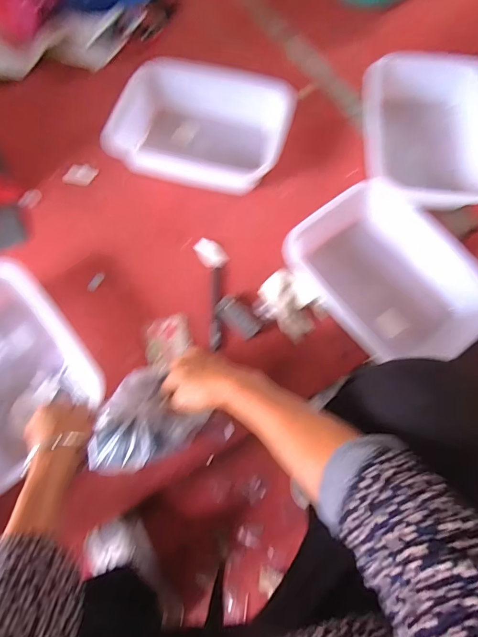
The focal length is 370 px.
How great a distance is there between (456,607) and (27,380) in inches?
23.24

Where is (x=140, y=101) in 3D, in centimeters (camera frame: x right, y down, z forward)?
(-18.2, -40.1, 68.7)

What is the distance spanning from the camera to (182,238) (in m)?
0.67

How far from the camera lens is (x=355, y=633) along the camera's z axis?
227mm

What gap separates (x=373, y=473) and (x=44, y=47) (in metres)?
0.99

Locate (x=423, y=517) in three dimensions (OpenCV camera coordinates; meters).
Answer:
(0.116, 0.125, 0.234)

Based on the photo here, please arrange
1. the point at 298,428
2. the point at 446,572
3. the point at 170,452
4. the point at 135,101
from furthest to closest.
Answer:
the point at 135,101 → the point at 170,452 → the point at 298,428 → the point at 446,572

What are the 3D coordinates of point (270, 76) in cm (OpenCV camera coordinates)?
(6.5, -49.8, 76.3)

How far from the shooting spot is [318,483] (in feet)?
0.99

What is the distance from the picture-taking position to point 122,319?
0.61 metres

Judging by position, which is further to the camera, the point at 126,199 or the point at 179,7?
the point at 179,7

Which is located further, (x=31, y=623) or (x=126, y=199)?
(x=126, y=199)

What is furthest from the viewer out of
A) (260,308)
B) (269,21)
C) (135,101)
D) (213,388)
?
(269,21)

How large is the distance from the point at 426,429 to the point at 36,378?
541 mm

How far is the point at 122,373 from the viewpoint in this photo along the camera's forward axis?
1.763 feet

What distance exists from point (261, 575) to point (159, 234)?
0.62 meters

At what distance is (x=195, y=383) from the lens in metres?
0.42

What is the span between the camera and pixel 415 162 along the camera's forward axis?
2.333ft

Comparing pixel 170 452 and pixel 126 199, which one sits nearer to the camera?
pixel 170 452

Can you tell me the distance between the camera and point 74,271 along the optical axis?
24.26 inches

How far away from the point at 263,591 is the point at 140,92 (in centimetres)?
91.1

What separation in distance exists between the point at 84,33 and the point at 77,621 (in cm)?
99.4

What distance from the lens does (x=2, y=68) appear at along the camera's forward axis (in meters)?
0.77
